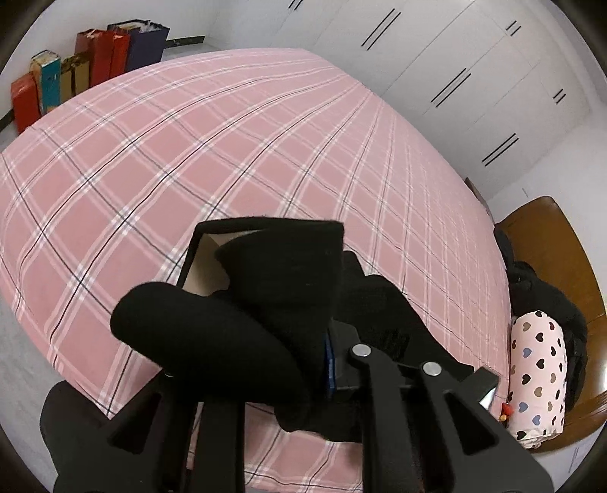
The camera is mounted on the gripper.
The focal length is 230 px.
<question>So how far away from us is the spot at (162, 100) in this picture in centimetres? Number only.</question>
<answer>29.6</answer>
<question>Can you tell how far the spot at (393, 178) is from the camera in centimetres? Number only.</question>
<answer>58.2</answer>
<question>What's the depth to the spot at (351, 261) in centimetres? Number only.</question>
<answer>33.9</answer>
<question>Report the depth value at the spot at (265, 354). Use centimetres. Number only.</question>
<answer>6.7</answer>
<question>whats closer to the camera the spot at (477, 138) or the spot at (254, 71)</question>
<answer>spot at (254, 71)</answer>
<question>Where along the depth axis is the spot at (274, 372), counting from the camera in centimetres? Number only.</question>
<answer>6.8</answer>
